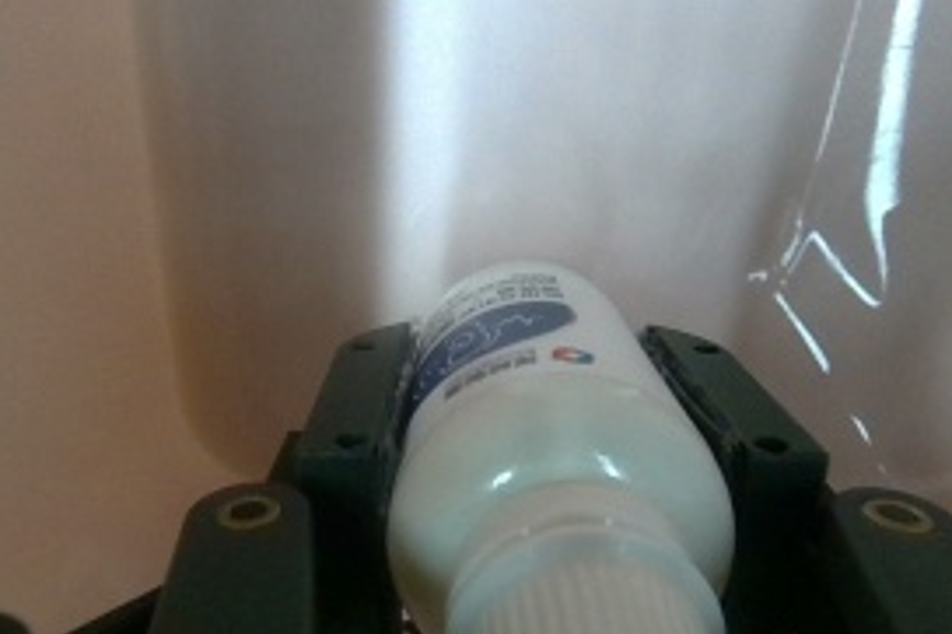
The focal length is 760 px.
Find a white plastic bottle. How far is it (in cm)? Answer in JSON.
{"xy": [561, 523], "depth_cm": 6.3}
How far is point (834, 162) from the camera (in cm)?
11.2
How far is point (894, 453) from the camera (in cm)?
13.3
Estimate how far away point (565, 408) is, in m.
0.071
